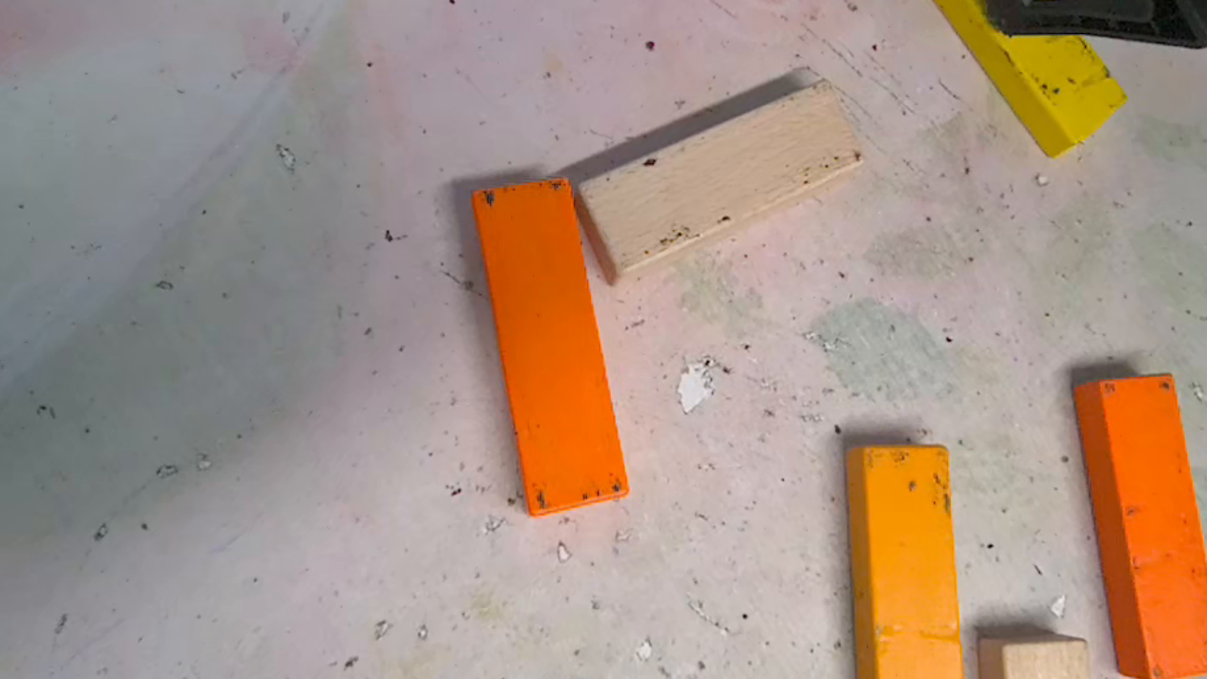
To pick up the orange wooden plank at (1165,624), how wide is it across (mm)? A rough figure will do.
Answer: 33 mm
